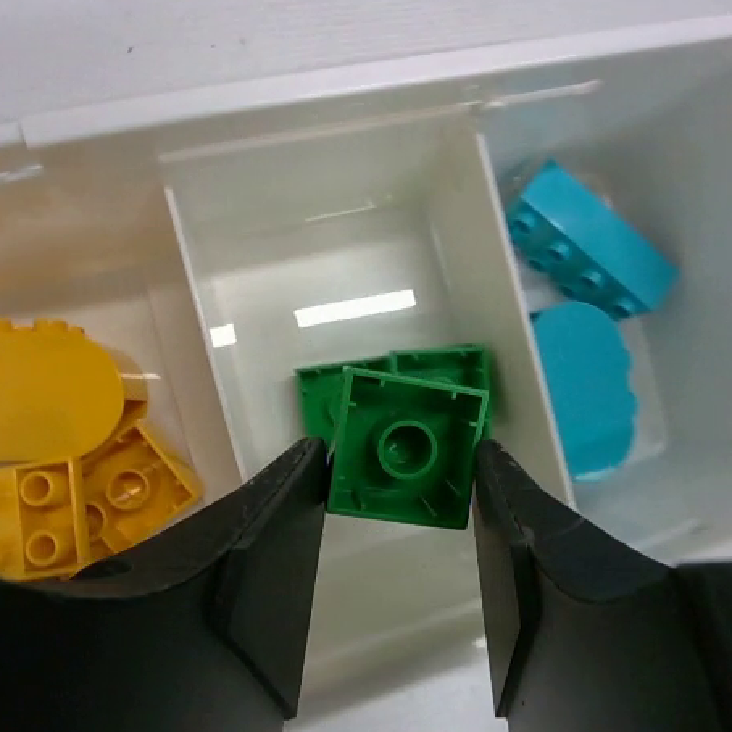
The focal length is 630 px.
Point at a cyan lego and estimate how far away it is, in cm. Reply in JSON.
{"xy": [565, 229], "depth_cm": 21.9}
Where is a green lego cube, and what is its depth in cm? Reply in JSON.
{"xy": [410, 432], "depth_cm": 14.2}
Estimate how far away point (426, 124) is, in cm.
17.3
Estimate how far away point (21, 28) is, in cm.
21.7
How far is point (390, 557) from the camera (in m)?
0.236
